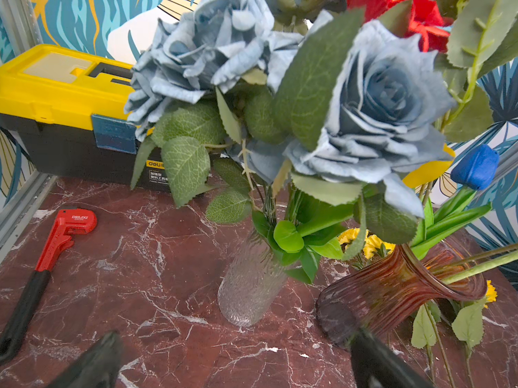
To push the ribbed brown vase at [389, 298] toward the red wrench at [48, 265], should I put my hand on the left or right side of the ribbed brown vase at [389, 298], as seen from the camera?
right
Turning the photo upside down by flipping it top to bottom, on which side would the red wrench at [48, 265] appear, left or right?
left
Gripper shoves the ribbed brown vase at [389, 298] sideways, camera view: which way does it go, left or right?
right
